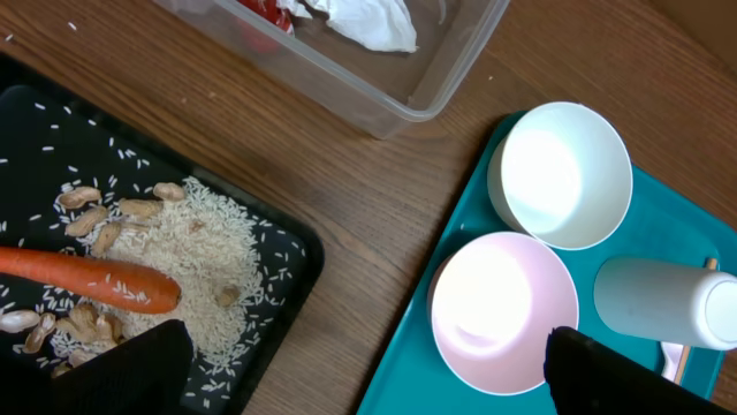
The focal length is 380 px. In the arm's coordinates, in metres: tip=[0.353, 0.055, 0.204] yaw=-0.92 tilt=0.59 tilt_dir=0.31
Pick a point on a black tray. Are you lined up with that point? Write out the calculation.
Black tray: pixel (35, 172)
Going straight down, the gripper lands at: (312, 274)
Offset right in the picture ≈ -0.199 m
Offset up in the picture ≈ 0.074 m
Picture right, in the arm's axes = (cos(yaw), sin(yaw)) = (cos(-0.92), sin(-0.92)) = (0.606, -0.796)
Picture up, in the arm's axes = (-sin(yaw), cos(yaw)) = (0.796, 0.606)
Move = offset right × picture right + offset up × picture up = -0.199 × (0.606, -0.796) + 0.074 × (0.796, 0.606) = (-0.062, 0.203) m
Target = tip + move = (0.353, 0.055) + (-0.062, 0.203) = (0.291, 0.258) m
Length of the move = √((-0.062)² + 0.203²) = 0.212 m
Lined up (within 0.02 m)? 0.212 ≥ 0.02, so no
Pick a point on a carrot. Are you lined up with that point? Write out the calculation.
Carrot: pixel (77, 274)
Going straight down, the gripper lands at: (312, 274)
Offset right in the picture ≈ -0.158 m
Offset up in the picture ≈ 0.002 m
Picture right, in the arm's axes = (cos(yaw), sin(yaw)) = (cos(-0.92), sin(-0.92)) = (0.606, -0.796)
Picture up, in the arm's axes = (-sin(yaw), cos(yaw)) = (0.796, 0.606)
Move = offset right × picture right + offset up × picture up = -0.158 × (0.606, -0.796) + 0.002 × (0.796, 0.606) = (-0.094, 0.127) m
Target = tip + move = (0.353, 0.055) + (-0.094, 0.127) = (0.259, 0.182) m
Length of the move = √((-0.094)² + 0.127²) = 0.158 m
Lined up (within 0.02 m)? 0.158 ≥ 0.02, so no
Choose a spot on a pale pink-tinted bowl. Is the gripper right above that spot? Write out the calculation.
Pale pink-tinted bowl: pixel (502, 297)
Going straight down, the gripper lands at: (312, 274)
Offset right in the picture ≈ 0.164 m
Offset up in the picture ≈ -0.022 m
Picture right, in the arm's axes = (cos(yaw), sin(yaw)) = (cos(-0.92), sin(-0.92)) = (0.606, -0.796)
Picture up, in the arm's axes = (-sin(yaw), cos(yaw)) = (0.796, 0.606)
Move = offset right × picture right + offset up × picture up = 0.164 × (0.606, -0.796) + (-0.022) × (0.796, 0.606) = (0.082, -0.144) m
Target = tip + move = (0.353, 0.055) + (0.082, -0.144) = (0.435, -0.089) m
Length of the move = √(0.082² + (-0.144)²) = 0.166 m
Lined up (within 0.02 m)? 0.166 ≥ 0.02, so no
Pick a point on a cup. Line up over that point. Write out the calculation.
Cup: pixel (559, 182)
Going straight down, the gripper lands at: (312, 274)
Offset right in the picture ≈ 0.226 m
Offset up in the picture ≈ 0.082 m
Picture right, in the arm's axes = (cos(yaw), sin(yaw)) = (cos(-0.92), sin(-0.92)) = (0.606, -0.796)
Picture up, in the arm's axes = (-sin(yaw), cos(yaw)) = (0.796, 0.606)
Move = offset right × picture right + offset up × picture up = 0.226 × (0.606, -0.796) + 0.082 × (0.796, 0.606) = (0.202, -0.130) m
Target = tip + move = (0.353, 0.055) + (0.202, -0.130) = (0.555, -0.075) m
Length of the move = √(0.202² + (-0.130)²) = 0.240 m
Already lined up (within 0.02 m)? 0.240 ≥ 0.02, so no
